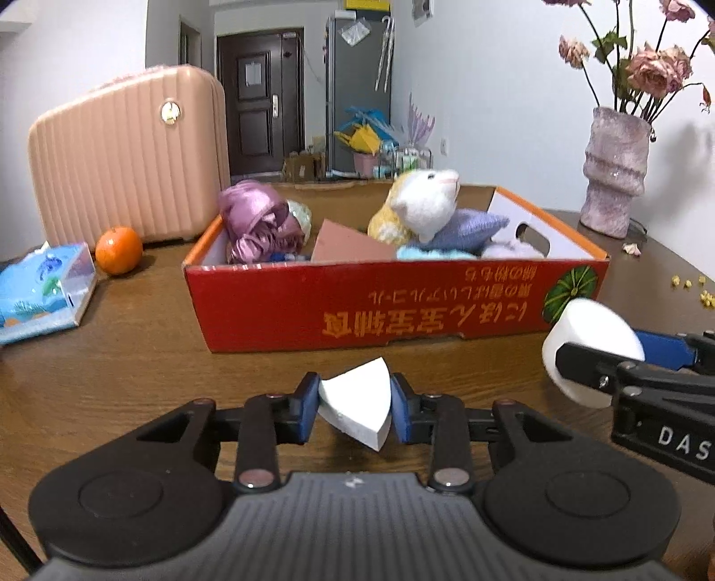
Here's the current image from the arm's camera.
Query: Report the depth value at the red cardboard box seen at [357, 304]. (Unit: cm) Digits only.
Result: 21.3
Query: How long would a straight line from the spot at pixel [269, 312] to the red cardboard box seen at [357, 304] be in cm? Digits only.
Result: 5.7
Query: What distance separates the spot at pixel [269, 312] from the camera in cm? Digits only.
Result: 20.9
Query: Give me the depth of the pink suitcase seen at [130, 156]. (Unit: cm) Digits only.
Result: 31.9
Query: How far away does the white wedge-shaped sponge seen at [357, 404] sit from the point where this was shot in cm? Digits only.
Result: 13.4
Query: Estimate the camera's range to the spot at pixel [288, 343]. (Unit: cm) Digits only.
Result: 22.6
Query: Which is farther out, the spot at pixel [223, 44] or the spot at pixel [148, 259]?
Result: spot at pixel [223, 44]
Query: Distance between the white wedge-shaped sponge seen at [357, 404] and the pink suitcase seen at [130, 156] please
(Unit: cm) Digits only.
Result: 40.3
